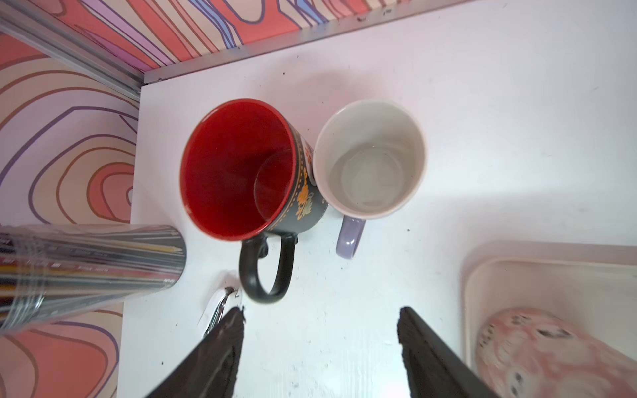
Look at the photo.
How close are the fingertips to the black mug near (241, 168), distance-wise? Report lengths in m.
0.190
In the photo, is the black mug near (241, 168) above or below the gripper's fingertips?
above
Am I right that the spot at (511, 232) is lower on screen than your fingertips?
no
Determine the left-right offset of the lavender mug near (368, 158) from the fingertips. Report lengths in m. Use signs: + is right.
0.058
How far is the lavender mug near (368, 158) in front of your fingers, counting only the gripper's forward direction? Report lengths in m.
0.184
